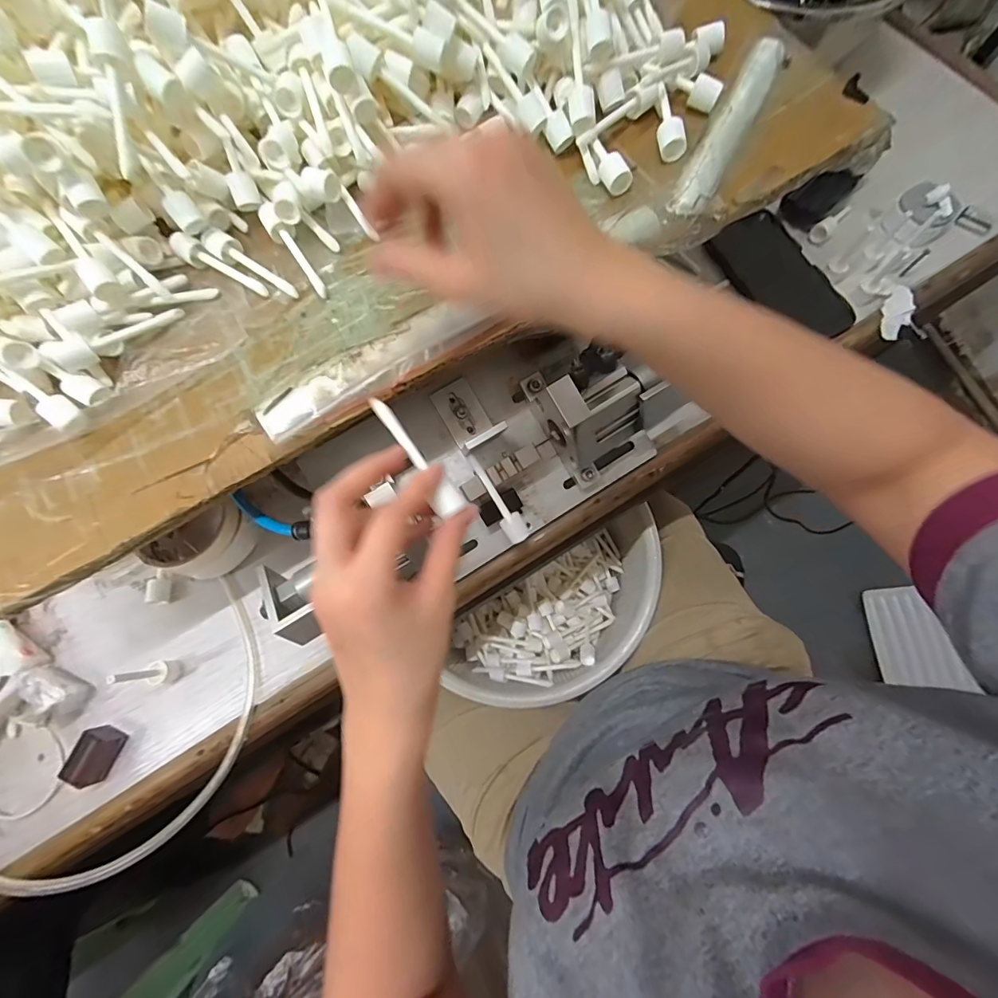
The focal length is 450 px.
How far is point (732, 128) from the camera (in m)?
0.326
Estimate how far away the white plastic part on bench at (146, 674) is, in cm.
37.2
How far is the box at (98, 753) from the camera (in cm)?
37.8
